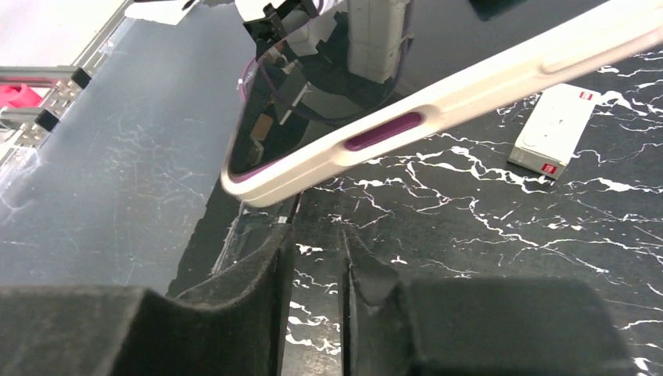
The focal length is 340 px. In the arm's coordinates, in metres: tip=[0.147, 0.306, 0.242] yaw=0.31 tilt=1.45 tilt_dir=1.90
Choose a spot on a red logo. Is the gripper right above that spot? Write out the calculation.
Red logo: at (549, 168)
Going straight down, the gripper lands at: (314, 231)
Offset right in the image ≈ 0.212 m
Offset up in the image ≈ 0.150 m
Image right, in the arm's axes = (cos(yaw), sin(yaw)) = (cos(0.31), sin(0.31)) = (0.952, 0.305)
Image up, in the arm's axes = (-sin(yaw), cos(yaw)) = (-0.305, 0.952)
Move = offset right × image right + offset up × image up = 0.212 × (0.952, 0.305) + 0.150 × (-0.305, 0.952) = (0.156, 0.207) m
Goal = tip + move = (0.147, 0.306) + (0.156, 0.207) = (0.303, 0.513) m
Distance to move = √(0.156² + 0.207²) = 0.259 m
Lined up (within 0.02 m)? 0.259 ≥ 0.02, so no
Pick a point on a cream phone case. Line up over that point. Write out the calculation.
Cream phone case: at (618, 29)
Going straight down, the gripper lands at: (314, 231)
Offset right in the image ≈ 0.073 m
Offset up in the image ≈ -0.016 m (measured in the arm's xy plane; from this camera angle, the point appears above the landing spot)
Image right, in the arm's axes = (cos(yaw), sin(yaw)) = (cos(0.31), sin(0.31)) = (0.952, 0.305)
Image up, in the arm's axes = (-sin(yaw), cos(yaw)) = (-0.305, 0.952)
Move = offset right × image right + offset up × image up = 0.073 × (0.952, 0.305) + (-0.016) × (-0.305, 0.952) = (0.074, 0.007) m
Goal = tip + move = (0.147, 0.306) + (0.074, 0.007) = (0.221, 0.313) m
Distance to move = √(0.074² + 0.007²) = 0.074 m
Lined up before moving (within 0.02 m)? 0.074 ≥ 0.02, so no
